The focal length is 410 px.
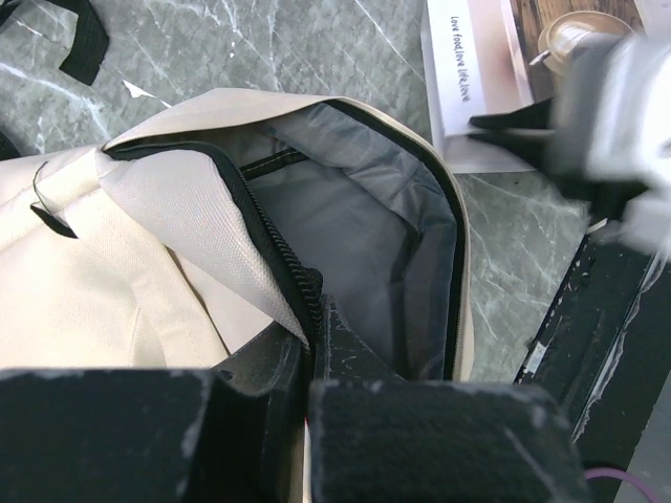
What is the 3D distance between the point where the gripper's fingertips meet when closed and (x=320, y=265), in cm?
19.3

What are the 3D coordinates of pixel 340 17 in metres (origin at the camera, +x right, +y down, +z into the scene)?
(0.006, -0.220, 0.378)

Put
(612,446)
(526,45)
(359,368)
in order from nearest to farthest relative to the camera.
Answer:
(359,368)
(526,45)
(612,446)

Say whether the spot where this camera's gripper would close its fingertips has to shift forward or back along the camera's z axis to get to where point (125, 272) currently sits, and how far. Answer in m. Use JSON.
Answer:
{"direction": "forward", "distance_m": 0.087}

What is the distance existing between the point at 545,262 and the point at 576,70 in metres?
0.274

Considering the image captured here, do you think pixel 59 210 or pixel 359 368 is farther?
pixel 59 210

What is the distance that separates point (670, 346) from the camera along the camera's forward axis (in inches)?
14.30

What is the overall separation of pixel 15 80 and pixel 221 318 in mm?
304

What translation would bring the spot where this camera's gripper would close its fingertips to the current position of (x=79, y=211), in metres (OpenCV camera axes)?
(-0.135, -0.041, 0.075)

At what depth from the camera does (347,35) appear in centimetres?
37.7

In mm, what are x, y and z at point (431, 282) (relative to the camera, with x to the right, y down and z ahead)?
(70, 20, 295)

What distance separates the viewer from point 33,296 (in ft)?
0.799

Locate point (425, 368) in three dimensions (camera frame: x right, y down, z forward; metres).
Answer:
(0.063, 0.079, 0.284)

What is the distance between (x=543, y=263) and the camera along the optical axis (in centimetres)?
36.8

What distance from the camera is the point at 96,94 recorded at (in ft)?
1.177

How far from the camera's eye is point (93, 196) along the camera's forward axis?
0.224 meters

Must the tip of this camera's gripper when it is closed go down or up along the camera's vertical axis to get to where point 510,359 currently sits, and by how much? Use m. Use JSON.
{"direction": "down", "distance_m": 0.075}

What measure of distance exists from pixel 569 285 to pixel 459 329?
162 millimetres

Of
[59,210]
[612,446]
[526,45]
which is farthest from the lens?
[612,446]

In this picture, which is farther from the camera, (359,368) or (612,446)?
(612,446)

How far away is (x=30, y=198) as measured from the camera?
236mm

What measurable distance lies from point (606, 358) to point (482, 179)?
0.193 metres

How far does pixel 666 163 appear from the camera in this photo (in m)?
0.121

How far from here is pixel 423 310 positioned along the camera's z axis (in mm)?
292

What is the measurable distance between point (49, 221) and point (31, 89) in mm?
201

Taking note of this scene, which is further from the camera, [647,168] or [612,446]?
[612,446]

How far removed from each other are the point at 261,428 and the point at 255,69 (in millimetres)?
376
